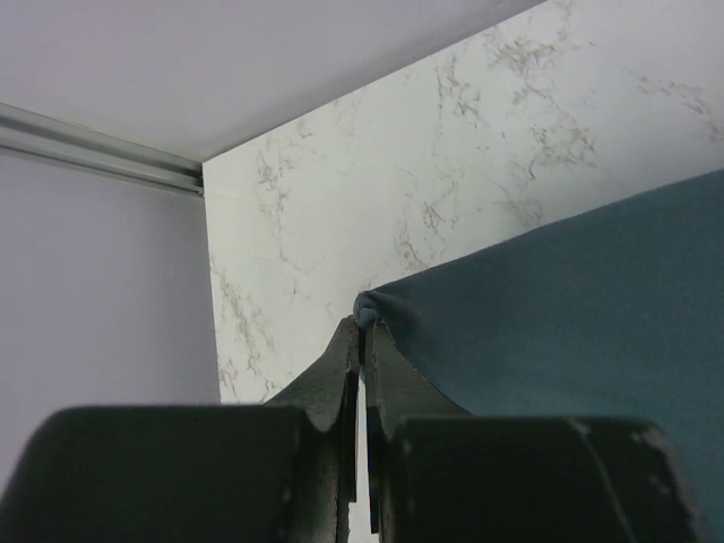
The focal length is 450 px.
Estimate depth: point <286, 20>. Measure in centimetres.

28.4

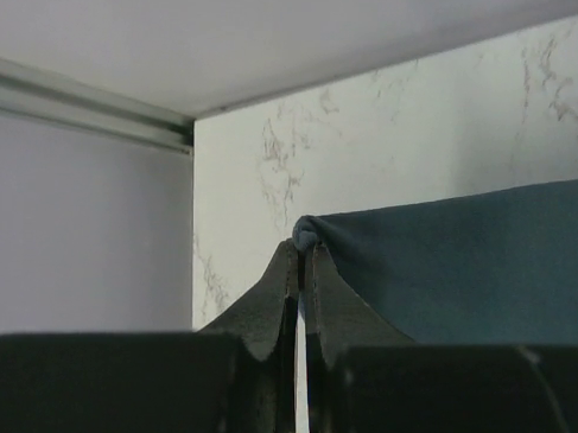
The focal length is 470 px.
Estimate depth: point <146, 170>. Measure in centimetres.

42.2

